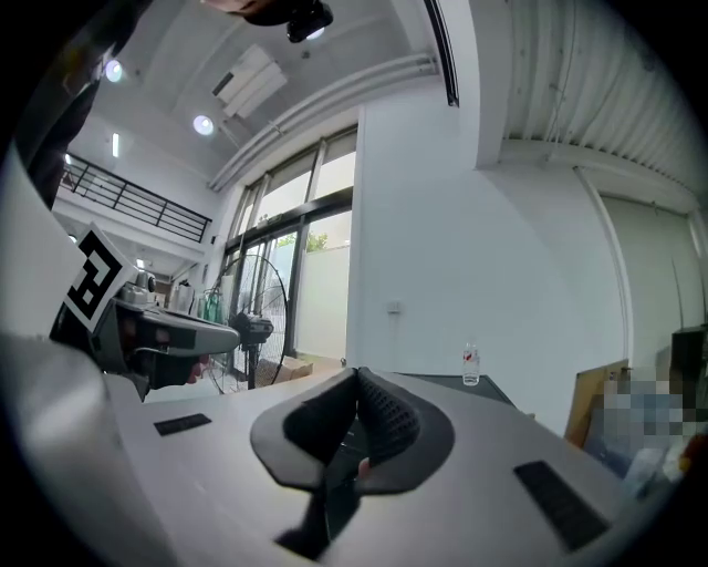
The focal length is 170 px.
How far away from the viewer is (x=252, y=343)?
2.715 ft

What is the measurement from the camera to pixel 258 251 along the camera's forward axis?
2.79m

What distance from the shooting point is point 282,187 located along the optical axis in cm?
309.3

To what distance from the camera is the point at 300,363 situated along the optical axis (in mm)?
1511

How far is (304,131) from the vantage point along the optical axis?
8.737ft

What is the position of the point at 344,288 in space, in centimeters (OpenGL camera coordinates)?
(-13.0, -4.9, -183.3)

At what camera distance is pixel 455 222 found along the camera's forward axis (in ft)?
3.85

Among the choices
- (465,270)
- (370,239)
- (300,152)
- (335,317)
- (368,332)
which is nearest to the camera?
(465,270)

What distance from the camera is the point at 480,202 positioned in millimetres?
1108

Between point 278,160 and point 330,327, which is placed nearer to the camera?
point 330,327

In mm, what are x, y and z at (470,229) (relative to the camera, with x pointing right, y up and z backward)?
(881, 419, -1110)

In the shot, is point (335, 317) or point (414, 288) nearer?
point (414, 288)

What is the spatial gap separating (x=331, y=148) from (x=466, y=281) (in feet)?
11.03

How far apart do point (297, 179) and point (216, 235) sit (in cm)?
241.7

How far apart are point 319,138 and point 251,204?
2278 millimetres

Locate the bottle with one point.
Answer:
(471, 366)

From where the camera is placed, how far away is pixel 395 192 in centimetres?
146.7

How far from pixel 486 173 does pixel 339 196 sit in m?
1.70
